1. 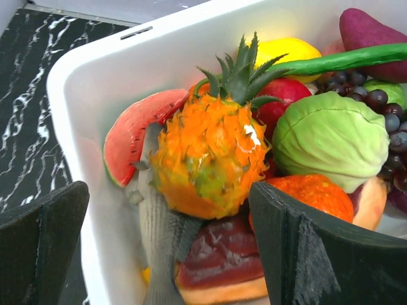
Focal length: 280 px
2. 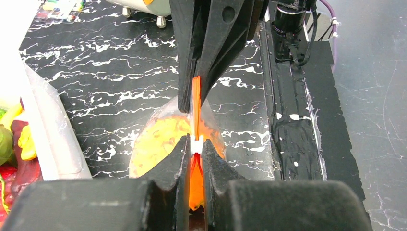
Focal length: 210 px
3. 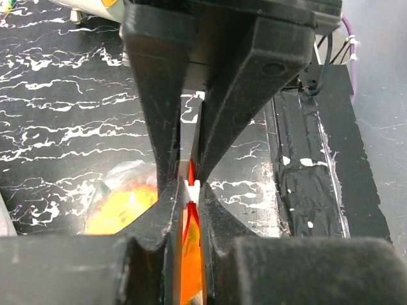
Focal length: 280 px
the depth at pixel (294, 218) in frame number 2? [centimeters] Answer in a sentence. The depth is 3.0cm.
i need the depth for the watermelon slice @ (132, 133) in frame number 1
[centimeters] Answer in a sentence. The watermelon slice @ (132, 133) in frame number 1 sits about 33.7cm away.
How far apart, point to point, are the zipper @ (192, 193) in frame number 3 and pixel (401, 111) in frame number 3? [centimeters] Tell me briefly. Roughly 42.6cm in a straight line.
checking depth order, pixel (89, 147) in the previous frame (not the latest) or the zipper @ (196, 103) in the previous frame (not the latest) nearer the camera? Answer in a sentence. The zipper @ (196, 103) in the previous frame (not the latest) is in front.
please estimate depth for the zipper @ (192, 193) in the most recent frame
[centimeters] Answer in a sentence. It's about 15.4cm away.
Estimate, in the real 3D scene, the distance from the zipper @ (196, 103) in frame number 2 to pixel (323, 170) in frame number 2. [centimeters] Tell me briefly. Roughly 30.9cm.
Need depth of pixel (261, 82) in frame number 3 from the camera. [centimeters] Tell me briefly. About 10.3cm from the camera.
